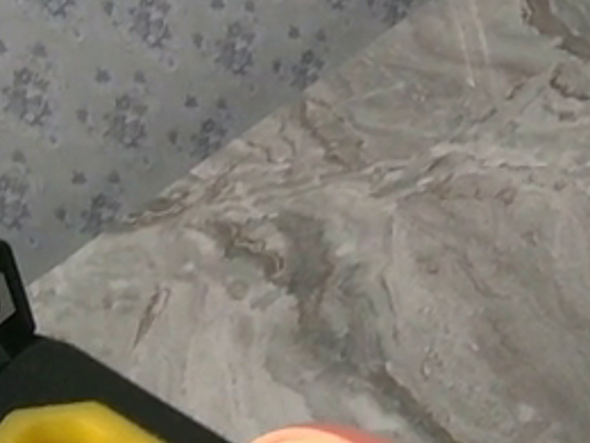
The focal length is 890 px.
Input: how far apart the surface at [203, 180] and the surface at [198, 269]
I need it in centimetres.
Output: Roughly 10.0 cm.
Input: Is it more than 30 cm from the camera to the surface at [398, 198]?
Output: Yes.
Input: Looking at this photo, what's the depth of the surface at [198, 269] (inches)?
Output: Roughly 24.4 in.
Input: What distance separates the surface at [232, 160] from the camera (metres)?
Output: Roughly 0.704 m.
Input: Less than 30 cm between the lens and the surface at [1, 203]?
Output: No.
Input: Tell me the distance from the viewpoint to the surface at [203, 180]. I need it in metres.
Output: Roughly 0.695 m.
